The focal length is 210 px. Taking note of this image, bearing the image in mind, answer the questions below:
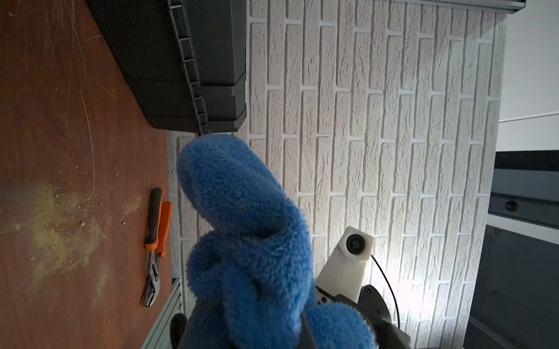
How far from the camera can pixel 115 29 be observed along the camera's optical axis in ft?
0.818

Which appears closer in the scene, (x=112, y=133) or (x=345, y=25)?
(x=112, y=133)

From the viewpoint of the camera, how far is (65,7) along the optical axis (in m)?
0.209

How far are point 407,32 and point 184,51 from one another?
60.8cm

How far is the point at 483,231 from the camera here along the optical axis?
68.2 cm

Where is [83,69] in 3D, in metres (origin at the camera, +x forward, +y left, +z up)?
(0.232, 0.221, 0.111)

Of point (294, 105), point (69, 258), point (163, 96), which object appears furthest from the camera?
point (294, 105)

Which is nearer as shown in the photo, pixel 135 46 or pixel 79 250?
pixel 79 250

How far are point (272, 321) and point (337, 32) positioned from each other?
25.54 inches

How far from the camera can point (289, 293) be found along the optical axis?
0.063 metres

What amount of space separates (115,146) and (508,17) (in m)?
1.037

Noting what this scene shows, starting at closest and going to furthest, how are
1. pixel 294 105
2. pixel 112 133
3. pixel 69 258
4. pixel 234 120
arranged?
pixel 69 258, pixel 112 133, pixel 234 120, pixel 294 105

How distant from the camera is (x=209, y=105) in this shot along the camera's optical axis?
351 mm

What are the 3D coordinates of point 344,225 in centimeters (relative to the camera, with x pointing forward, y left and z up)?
(60.2, -18.4, -13.7)

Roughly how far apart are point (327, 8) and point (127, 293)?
28.28 inches

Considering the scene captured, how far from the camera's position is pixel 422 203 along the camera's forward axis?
2.090ft

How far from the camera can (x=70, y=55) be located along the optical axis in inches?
8.45

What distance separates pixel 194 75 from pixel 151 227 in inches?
10.40

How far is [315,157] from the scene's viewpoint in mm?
577

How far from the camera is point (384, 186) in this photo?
61.4cm

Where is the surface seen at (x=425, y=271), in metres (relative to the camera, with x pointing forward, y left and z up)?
(0.654, -0.450, -0.282)

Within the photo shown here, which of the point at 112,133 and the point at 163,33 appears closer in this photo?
the point at 163,33

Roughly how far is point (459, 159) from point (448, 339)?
1.804 feet
